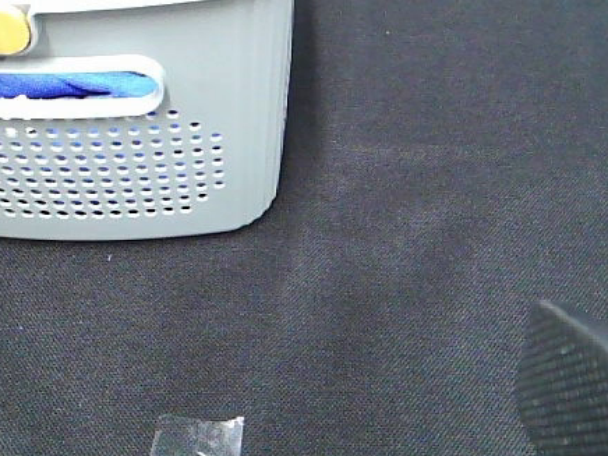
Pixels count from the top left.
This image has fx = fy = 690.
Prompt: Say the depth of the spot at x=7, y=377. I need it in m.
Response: 0.370 m

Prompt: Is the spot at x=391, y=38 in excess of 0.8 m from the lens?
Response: nope

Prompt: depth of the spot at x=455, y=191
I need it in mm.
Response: 457 mm

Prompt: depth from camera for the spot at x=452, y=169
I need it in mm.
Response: 467 mm

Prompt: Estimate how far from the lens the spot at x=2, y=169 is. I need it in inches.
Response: 14.0 in

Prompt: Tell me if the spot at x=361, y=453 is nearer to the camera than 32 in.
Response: yep

